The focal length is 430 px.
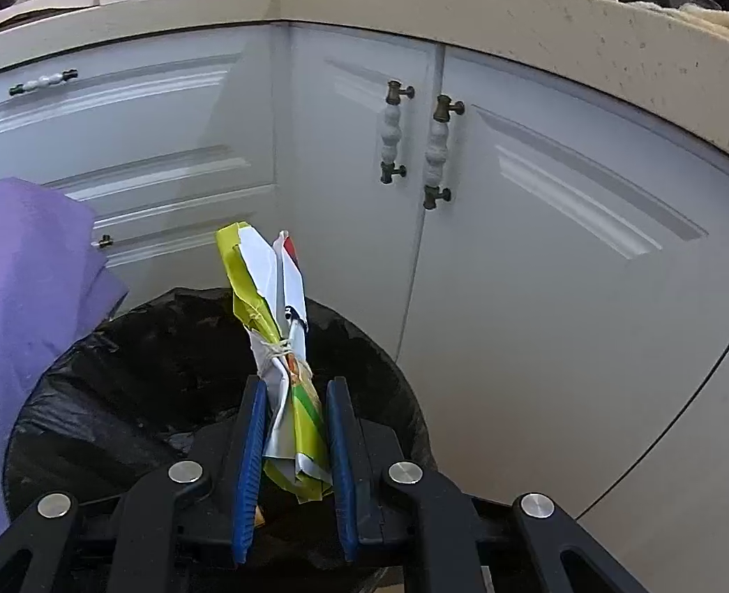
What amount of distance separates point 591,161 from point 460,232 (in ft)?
0.577

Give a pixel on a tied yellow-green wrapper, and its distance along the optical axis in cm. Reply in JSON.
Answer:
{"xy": [271, 334], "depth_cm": 12.2}

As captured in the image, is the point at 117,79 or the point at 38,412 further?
the point at 117,79

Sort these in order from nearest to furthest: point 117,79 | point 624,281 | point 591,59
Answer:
1. point 591,59
2. point 624,281
3. point 117,79

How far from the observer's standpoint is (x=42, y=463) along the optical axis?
0.696 feet

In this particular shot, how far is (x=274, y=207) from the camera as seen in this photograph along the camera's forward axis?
829mm

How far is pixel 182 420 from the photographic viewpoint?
1.131 feet

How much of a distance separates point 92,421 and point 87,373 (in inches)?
1.49

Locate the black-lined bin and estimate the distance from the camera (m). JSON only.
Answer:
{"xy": [130, 364], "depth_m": 0.308}

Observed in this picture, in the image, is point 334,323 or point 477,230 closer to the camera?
point 334,323

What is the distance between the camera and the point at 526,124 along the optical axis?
12.42 inches

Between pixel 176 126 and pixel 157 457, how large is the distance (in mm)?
559

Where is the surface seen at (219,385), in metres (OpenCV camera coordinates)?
(-0.124, 0.078, 0.352)

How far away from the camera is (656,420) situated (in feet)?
0.870

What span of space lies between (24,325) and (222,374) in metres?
0.172

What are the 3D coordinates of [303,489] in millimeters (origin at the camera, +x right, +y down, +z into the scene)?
(-14, 51, 104)

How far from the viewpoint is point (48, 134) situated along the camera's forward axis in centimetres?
51.9

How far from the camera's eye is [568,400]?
0.350 metres

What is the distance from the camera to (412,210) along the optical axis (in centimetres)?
49.3
